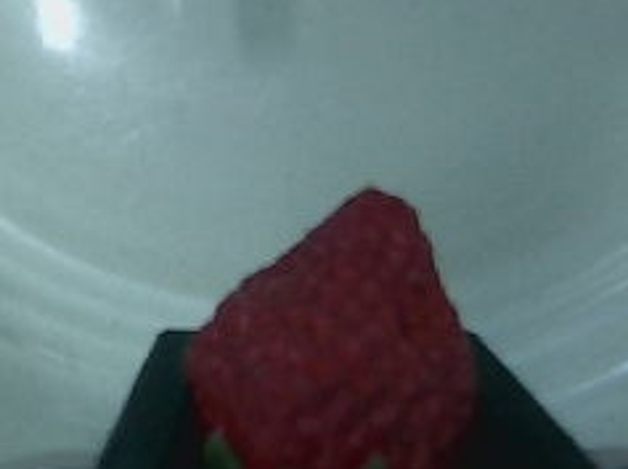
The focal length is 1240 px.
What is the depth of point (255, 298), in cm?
13.4
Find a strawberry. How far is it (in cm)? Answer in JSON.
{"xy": [332, 369], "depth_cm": 12.6}
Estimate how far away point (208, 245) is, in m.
0.20
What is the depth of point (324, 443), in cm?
12.4
